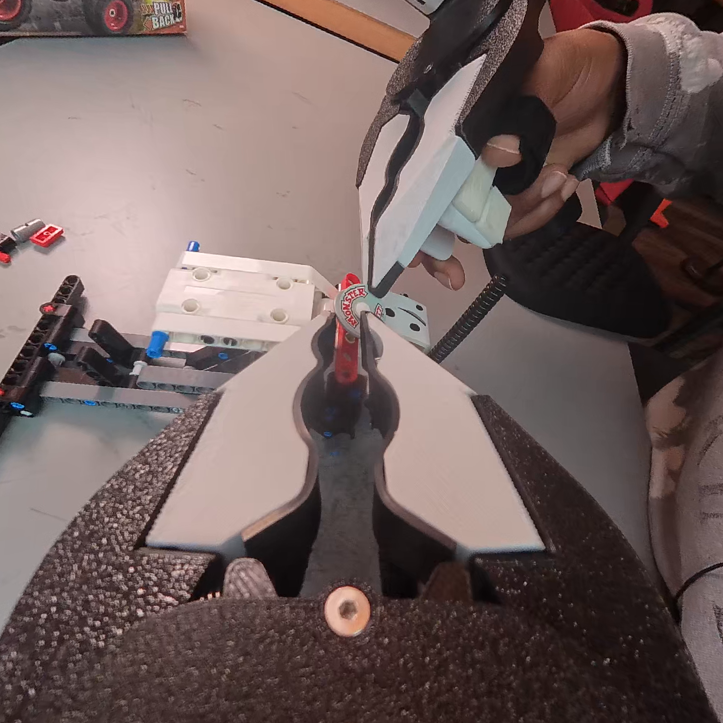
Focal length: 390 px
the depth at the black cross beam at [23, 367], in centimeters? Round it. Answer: About 18 centimeters
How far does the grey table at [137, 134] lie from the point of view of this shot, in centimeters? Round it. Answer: About 31 centimeters
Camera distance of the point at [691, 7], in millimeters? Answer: About 3087 millimeters
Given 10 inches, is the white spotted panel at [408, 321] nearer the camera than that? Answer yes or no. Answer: Yes
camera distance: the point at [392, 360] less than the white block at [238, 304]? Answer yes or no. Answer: Yes
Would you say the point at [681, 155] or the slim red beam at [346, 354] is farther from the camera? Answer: The point at [681, 155]
